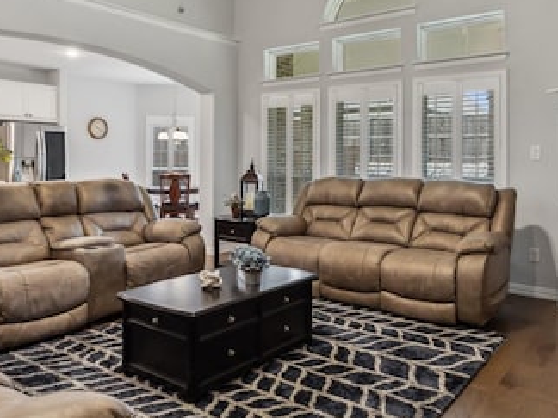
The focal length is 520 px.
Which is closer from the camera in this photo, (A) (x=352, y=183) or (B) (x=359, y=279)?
(B) (x=359, y=279)

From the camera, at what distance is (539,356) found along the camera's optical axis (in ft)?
10.6

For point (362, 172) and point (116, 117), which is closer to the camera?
point (362, 172)

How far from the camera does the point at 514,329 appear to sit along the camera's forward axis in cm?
375

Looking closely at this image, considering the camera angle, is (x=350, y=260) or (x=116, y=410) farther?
(x=350, y=260)

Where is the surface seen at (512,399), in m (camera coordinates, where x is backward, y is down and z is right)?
(-2.70, 0.96, 1.19)

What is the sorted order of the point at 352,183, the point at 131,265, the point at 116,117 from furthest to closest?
the point at 116,117 > the point at 352,183 > the point at 131,265

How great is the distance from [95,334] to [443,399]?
91.0 inches

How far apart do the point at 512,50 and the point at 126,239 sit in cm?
383

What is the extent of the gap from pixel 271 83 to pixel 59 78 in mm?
4244

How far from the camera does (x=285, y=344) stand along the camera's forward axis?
3273 millimetres

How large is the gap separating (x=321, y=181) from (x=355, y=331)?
1969 millimetres

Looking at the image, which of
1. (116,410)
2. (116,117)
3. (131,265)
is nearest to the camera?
(116,410)

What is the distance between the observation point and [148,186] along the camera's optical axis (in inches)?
406

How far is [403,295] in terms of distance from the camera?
3.93 metres

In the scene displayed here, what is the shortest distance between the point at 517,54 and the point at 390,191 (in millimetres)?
1687

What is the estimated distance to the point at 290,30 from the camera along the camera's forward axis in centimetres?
598

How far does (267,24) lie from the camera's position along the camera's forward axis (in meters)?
6.17

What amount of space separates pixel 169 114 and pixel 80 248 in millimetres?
6686

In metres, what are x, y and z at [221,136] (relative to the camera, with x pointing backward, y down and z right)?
(-6.38, -0.91, -0.71)

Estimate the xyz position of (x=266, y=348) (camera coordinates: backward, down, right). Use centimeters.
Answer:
(-315, 81, -7)

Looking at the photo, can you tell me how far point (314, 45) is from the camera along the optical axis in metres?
5.83

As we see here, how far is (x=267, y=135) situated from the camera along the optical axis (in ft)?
20.7
